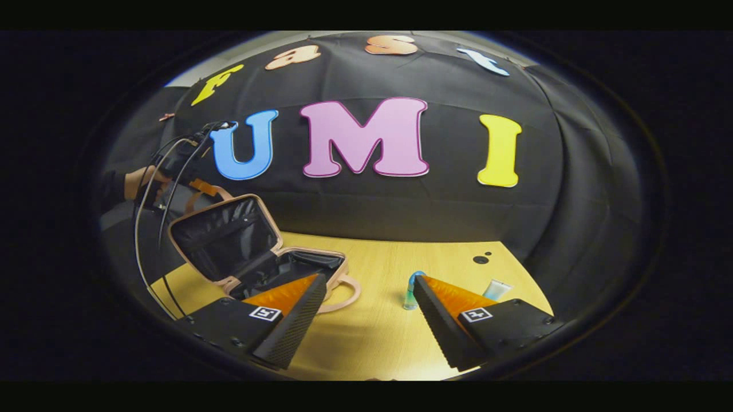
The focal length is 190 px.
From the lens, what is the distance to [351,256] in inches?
22.41

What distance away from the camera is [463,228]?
0.58m

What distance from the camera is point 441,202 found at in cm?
54.1

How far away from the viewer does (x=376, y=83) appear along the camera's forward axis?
437 mm

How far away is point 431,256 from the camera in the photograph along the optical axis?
55.2cm

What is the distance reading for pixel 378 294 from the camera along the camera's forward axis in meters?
0.40

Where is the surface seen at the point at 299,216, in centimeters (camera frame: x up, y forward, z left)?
(-2.3, 63.2, 24.9)

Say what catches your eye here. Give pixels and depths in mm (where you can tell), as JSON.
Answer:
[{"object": "wooden table", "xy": [378, 337], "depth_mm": 272}, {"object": "blue-green tube", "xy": [496, 289], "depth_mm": 256}, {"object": "pale pink suitcase", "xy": [197, 252]}, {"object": "blue-capped green bottle", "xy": [410, 290]}]

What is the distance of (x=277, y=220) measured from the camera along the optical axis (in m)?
0.65

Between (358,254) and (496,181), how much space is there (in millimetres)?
536

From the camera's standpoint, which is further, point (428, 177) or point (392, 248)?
point (392, 248)

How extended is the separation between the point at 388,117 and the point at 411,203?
0.31 m

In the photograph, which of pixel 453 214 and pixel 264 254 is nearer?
pixel 264 254

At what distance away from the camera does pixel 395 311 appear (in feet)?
1.13

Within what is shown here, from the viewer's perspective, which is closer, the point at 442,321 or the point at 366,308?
the point at 442,321

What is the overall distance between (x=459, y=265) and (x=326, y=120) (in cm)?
65.0

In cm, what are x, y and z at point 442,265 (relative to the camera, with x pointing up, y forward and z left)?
(-18.9, 50.0, -22.8)

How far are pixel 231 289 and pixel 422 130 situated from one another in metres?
0.70
